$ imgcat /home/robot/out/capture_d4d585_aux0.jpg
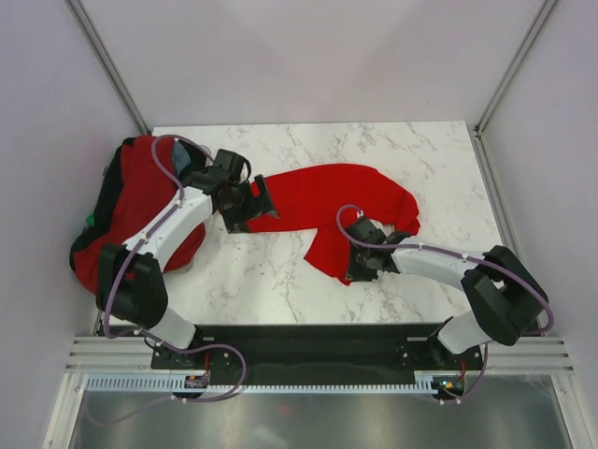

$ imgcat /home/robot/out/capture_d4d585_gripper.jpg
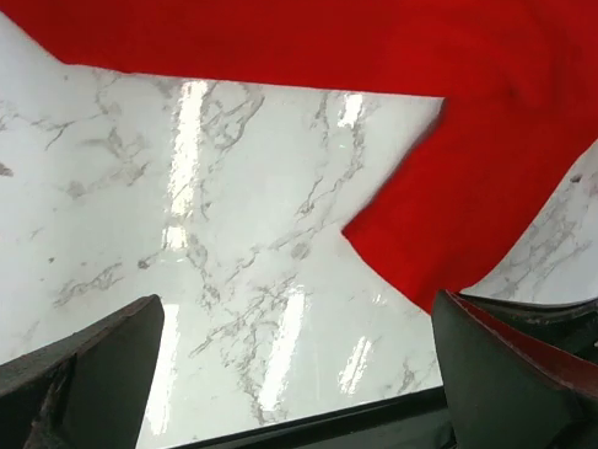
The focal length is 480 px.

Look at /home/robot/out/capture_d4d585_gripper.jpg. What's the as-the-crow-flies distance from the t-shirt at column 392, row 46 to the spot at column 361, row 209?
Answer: approximately 9.8cm
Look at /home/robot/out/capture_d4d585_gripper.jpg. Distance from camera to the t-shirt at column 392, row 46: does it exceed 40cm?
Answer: no
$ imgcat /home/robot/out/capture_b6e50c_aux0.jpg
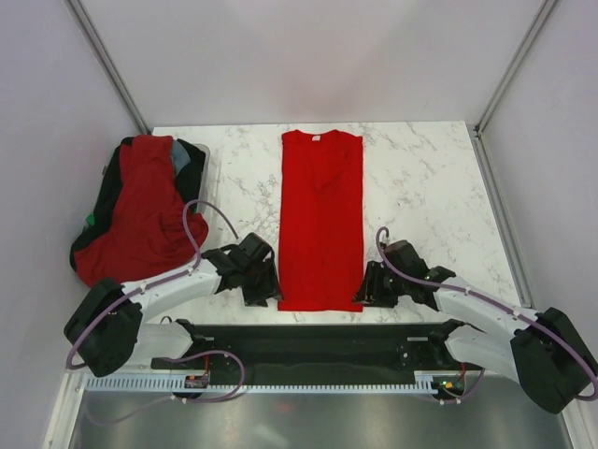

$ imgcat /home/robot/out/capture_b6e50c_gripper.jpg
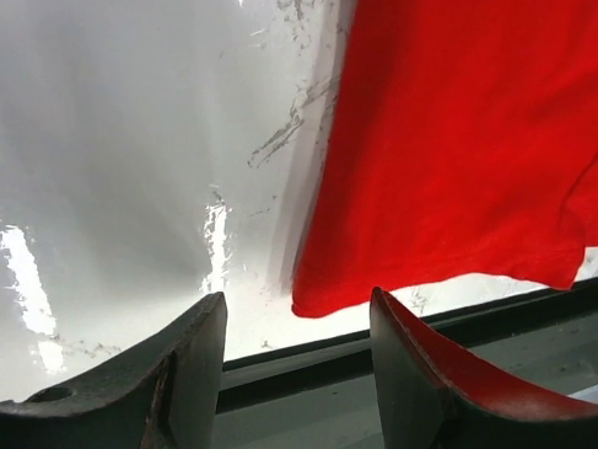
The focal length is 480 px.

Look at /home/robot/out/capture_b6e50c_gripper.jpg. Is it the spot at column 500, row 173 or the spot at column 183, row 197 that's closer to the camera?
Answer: the spot at column 183, row 197
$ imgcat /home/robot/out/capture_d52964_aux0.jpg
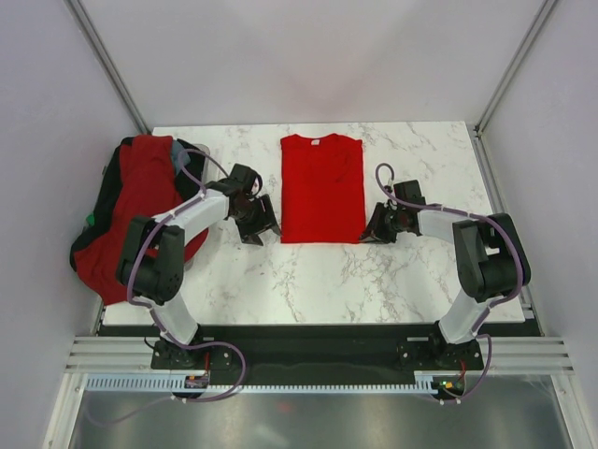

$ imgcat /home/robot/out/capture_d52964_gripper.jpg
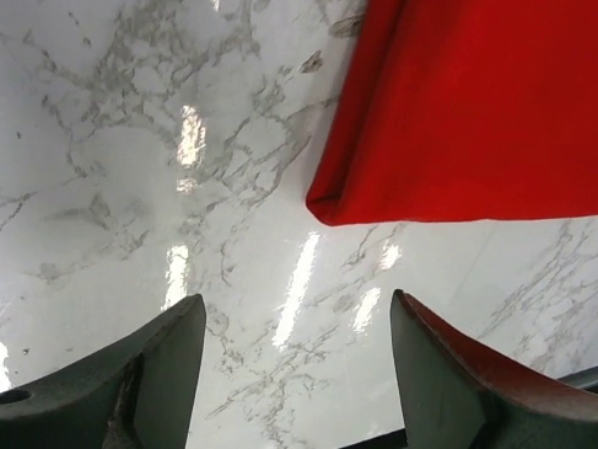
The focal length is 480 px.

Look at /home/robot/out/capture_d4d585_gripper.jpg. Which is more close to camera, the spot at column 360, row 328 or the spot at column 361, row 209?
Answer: the spot at column 361, row 209
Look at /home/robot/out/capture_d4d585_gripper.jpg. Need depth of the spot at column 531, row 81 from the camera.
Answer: approximately 28.9cm
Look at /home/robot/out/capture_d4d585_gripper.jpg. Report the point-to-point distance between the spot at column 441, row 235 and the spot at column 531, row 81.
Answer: approximately 11.5cm
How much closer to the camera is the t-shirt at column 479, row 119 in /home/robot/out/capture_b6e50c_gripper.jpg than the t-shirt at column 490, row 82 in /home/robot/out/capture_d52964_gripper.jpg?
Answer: 2.8cm
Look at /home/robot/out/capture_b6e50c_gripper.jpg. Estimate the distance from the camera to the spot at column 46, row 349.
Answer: approximately 14.8cm
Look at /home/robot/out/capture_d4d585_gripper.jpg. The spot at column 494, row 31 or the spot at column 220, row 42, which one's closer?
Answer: the spot at column 220, row 42
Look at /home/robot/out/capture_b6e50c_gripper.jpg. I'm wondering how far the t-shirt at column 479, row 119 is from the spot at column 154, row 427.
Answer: approximately 12.4cm
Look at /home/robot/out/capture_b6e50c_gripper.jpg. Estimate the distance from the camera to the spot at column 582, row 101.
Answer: approximately 15.9cm
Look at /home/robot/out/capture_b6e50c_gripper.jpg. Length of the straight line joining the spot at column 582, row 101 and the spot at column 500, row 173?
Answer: approximately 3.4cm
